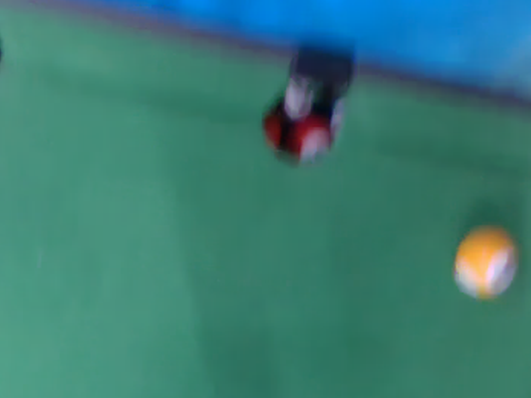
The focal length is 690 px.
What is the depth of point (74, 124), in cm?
29.0
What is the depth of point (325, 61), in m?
0.28
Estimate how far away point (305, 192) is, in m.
0.31
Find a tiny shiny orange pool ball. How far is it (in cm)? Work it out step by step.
Pixel: (487, 248)
Opposite edges: (485, 227), (485, 297)
Size in pixels = 297 - 227 = 70 px
Actual size ≈ 3.1 cm
Depth = focal length · actual size / size in pixels = 690 · 3.1 / 70 = 30.6 cm
